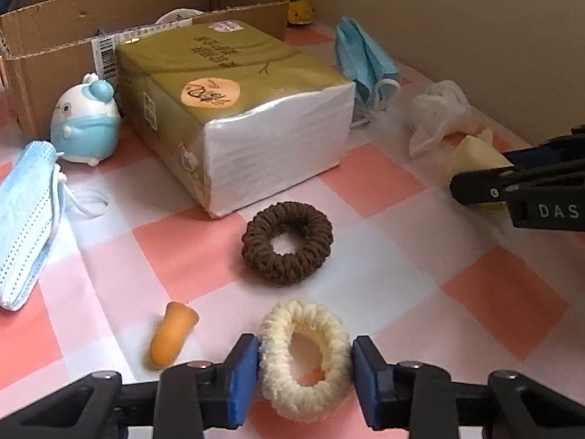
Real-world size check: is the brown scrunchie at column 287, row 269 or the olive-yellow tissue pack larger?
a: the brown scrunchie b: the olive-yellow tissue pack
b
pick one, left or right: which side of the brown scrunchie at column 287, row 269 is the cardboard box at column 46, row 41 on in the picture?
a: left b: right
a
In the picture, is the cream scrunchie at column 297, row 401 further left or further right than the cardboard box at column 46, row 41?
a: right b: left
a
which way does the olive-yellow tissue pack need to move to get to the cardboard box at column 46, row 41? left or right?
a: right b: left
b
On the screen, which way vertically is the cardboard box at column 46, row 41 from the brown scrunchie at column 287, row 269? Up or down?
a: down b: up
b
